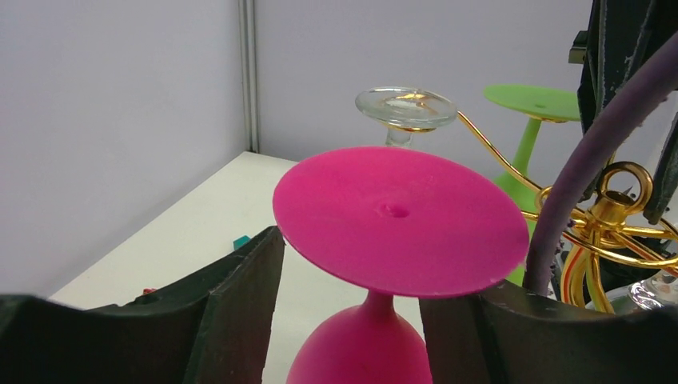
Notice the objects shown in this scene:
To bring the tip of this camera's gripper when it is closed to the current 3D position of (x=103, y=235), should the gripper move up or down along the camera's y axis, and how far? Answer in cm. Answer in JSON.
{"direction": "down", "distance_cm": 5.0}

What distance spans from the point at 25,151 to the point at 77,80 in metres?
0.113

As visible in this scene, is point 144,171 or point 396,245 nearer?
point 396,245

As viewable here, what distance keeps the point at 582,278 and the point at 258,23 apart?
2.729 ft

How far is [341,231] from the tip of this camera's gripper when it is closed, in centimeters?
5.8

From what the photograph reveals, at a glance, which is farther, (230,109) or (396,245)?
(230,109)

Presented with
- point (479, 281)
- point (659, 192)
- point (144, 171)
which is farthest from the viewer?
point (144, 171)

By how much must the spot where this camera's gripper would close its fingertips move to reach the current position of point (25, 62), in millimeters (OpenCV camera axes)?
(-371, -170, 248)

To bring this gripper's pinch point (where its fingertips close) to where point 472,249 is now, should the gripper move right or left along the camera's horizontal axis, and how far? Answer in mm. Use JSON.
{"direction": "right", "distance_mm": 32}

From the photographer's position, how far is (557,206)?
3.53 inches

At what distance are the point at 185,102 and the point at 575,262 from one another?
69.2 centimetres

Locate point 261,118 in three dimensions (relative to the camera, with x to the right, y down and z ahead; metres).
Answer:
(-0.223, -0.195, 0.920)

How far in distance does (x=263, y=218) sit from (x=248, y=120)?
1.170 feet

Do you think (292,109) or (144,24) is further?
(292,109)

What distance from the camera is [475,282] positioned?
0.079m

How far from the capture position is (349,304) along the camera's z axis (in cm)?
50.2

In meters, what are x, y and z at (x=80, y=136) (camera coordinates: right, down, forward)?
(-0.369, -0.078, 0.477)

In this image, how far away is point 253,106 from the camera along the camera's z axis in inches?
35.10

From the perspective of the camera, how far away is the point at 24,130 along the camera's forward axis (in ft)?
1.344

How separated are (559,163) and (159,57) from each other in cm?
84.7

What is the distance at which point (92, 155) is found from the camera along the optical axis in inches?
19.71

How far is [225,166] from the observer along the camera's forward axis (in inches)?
32.52

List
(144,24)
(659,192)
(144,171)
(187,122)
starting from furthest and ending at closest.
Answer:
(187,122)
(144,171)
(144,24)
(659,192)

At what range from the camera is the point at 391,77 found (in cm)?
78.6

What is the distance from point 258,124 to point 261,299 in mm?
866

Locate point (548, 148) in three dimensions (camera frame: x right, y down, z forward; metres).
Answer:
(0.460, -0.098, 0.773)

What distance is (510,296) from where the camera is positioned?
0.253ft
